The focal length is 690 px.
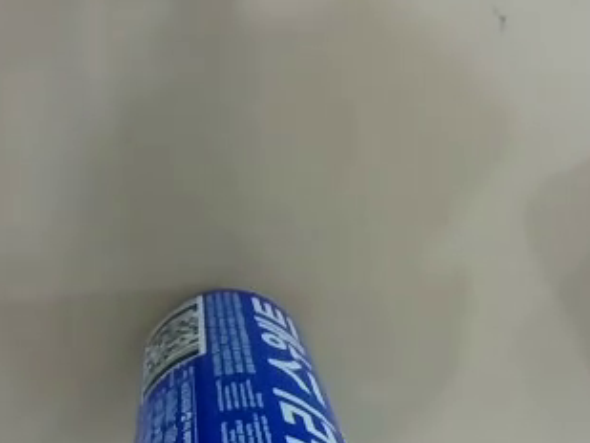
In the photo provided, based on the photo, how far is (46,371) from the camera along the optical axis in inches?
8.22

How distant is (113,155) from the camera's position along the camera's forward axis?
19.6 cm

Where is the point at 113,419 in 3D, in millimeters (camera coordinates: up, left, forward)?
(-65, 60, 217)

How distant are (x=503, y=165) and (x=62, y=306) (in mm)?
152

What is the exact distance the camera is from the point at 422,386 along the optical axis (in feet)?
0.81

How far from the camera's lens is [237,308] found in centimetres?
18.0

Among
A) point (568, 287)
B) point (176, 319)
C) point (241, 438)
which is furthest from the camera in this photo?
point (568, 287)

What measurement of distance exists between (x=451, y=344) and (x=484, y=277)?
0.03 meters

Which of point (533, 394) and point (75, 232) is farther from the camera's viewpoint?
point (533, 394)

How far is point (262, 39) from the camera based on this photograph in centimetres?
19.8

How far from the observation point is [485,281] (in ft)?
0.79

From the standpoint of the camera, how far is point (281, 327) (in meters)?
0.18

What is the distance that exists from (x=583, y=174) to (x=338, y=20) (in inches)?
4.22

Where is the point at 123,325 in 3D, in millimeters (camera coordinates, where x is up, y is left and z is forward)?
(-33, 54, 211)

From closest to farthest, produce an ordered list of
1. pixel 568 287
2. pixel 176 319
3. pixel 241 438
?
pixel 241 438 → pixel 176 319 → pixel 568 287

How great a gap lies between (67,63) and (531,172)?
0.511 ft

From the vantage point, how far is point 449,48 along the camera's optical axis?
21.3 centimetres

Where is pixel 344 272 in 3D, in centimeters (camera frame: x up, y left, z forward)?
(-1.6, -1.6, 22.5)

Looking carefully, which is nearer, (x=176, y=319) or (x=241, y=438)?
(x=241, y=438)

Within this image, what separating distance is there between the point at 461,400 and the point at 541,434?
50 millimetres

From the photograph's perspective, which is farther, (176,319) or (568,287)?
(568,287)

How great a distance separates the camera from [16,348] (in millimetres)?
204

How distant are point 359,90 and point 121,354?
0.11m
